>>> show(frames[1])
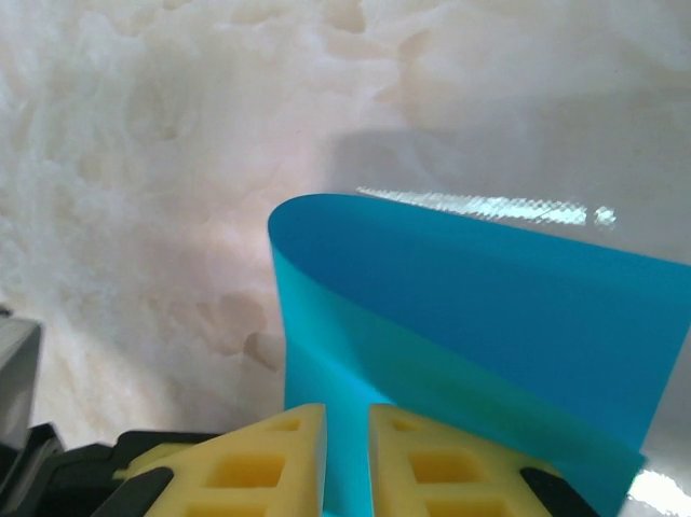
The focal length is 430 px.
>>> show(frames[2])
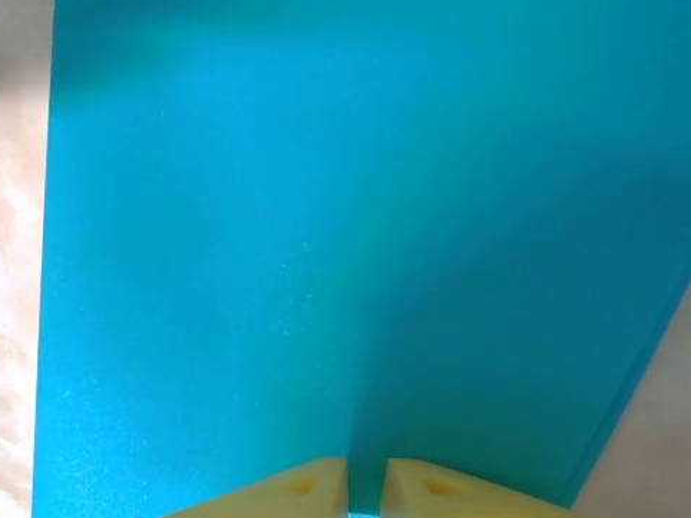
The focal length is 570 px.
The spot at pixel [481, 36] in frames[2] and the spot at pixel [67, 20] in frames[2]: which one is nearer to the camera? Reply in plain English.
The spot at pixel [481, 36] in frames[2] sits closer.
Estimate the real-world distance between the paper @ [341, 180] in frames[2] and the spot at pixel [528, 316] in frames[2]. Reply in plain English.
approx 32mm
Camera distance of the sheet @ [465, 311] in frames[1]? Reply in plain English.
Approximately 83mm.
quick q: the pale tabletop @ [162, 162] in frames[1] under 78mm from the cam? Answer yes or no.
No.
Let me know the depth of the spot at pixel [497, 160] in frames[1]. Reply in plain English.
Somewhere near 96mm.
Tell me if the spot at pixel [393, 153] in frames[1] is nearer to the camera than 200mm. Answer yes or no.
Yes.
